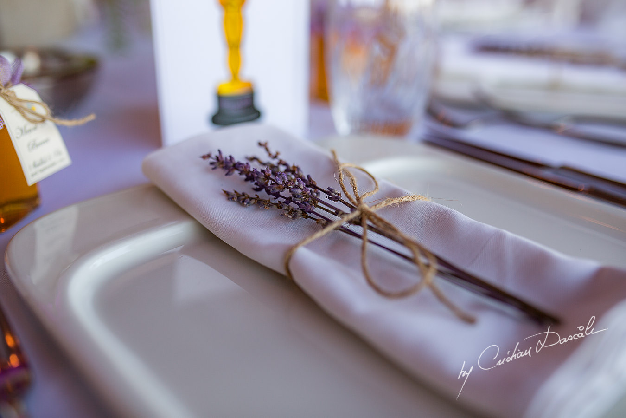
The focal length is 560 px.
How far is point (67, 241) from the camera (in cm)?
23.3
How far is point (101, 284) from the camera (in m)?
0.219
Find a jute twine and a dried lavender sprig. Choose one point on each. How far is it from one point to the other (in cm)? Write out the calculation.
Jute twine: pixel (387, 229), depth ≈ 21.1 cm
Dried lavender sprig: pixel (305, 205), depth ≈ 22.8 cm
Offset in the image plane ≈ 3.3 cm
Depth offset = 22.8 - 21.1 = 1.7 cm
Distance = √(offset in the image plane² + depth offset²) = √(3.3² + 1.7²) = 3.7 cm
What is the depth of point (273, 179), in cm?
24.1
